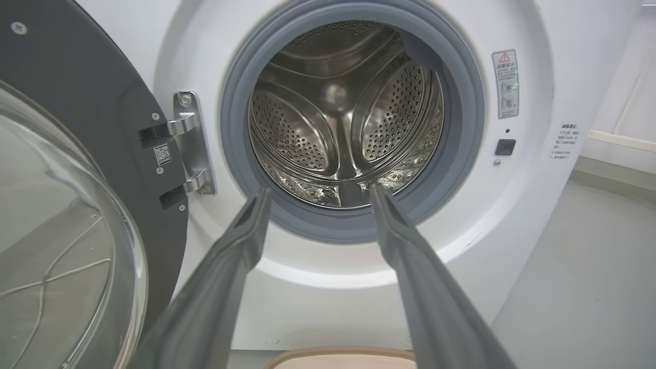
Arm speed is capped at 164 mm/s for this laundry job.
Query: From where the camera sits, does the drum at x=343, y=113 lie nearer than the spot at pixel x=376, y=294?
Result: Nope
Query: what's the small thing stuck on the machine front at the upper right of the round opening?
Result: A warning label
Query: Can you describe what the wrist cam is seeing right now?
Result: A white front-loading washing machine is open, with its round glass door swung out to the left. The two gripper fingers point toward the opening, and the drum looks empty. There's a pale floor on the right and the rim of something beige or peach at the bottom edge.
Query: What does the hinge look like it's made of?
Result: Shiny metal
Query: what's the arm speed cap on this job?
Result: The arm speed is capped at 164 mm/s.
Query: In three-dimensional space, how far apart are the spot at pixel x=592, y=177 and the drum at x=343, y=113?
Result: 141 cm
